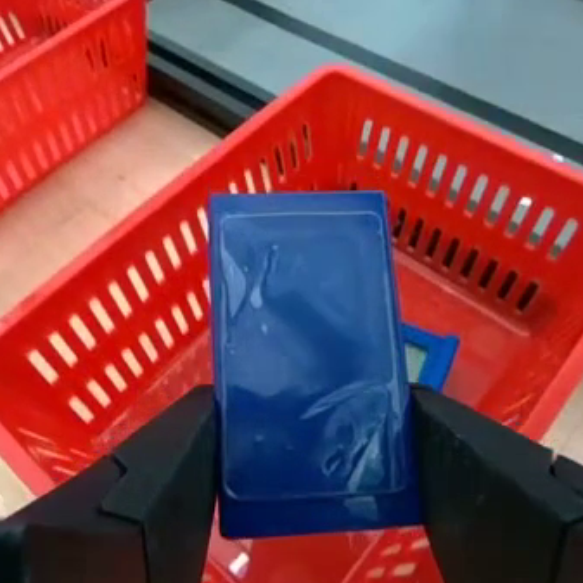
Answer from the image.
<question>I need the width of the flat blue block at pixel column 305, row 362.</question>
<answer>3.3cm</answer>
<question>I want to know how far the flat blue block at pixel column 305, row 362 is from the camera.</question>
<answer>9.4cm</answer>
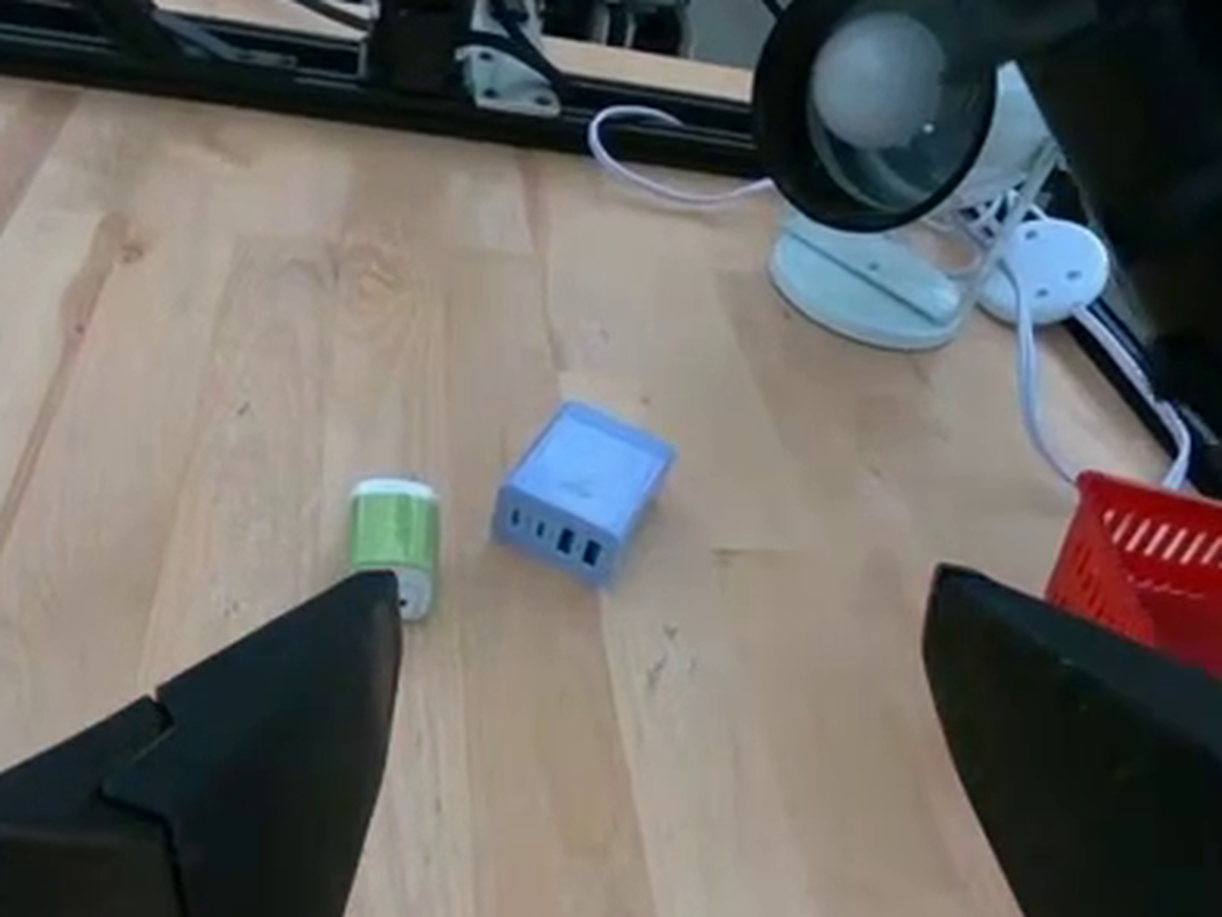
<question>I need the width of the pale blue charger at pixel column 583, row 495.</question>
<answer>4.5cm</answer>
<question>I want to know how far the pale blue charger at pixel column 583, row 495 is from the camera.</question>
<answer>33.0cm</answer>
